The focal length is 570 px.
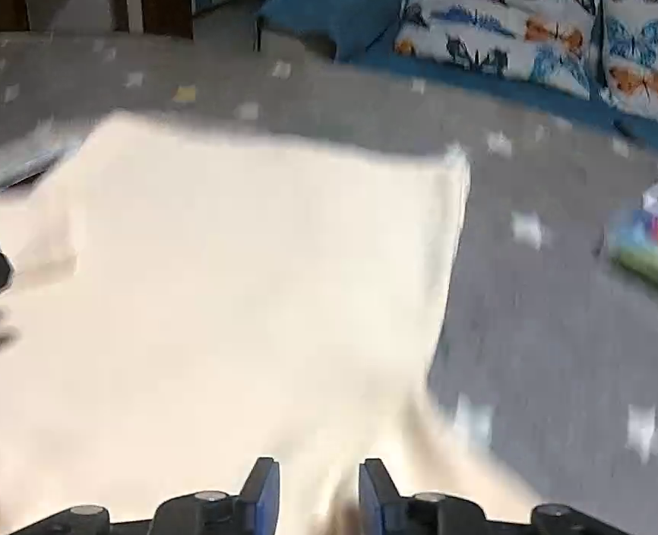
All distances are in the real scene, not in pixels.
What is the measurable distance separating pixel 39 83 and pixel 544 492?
23.35 inches

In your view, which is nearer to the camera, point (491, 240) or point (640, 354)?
point (640, 354)

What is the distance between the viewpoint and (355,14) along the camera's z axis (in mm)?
1405

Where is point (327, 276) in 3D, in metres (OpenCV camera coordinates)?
(-0.001, 0.005, 0.296)

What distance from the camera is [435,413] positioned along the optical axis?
23.3cm

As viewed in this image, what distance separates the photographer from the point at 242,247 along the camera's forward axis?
1.032 feet

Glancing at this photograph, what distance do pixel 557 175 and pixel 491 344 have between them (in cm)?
20.8

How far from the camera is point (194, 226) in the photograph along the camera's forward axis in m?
0.329

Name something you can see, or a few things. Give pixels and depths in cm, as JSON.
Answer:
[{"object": "cream garment", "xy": [257, 295], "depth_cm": 28.3}, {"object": "blue sofa", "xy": [339, 7], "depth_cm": 136.2}]

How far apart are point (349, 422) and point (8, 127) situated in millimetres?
424

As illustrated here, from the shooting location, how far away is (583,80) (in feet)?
5.073

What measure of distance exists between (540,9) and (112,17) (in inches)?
74.05

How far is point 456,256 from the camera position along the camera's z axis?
32.3 centimetres

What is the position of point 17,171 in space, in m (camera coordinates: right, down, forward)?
(-0.238, -0.080, 0.387)

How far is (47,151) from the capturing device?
41.0cm

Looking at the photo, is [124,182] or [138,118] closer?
[124,182]

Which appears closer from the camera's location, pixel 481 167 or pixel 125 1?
pixel 481 167

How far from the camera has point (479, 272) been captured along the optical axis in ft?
1.024
